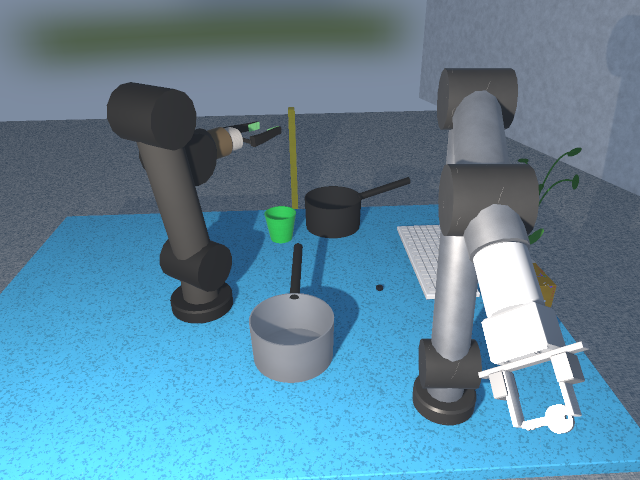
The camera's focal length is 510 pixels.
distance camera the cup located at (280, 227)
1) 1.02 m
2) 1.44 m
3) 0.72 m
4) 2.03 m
2)
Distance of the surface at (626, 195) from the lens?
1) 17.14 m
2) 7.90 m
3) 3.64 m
3)
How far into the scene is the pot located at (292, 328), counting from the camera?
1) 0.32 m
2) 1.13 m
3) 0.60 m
2)
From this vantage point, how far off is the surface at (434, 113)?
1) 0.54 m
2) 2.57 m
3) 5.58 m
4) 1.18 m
3)
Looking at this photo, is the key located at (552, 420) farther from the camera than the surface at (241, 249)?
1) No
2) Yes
1)
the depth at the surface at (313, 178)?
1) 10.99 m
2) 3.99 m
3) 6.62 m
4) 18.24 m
2)
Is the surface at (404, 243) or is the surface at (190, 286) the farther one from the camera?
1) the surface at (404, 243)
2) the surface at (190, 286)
1)
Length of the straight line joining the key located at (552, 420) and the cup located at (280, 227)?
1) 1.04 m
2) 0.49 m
1)
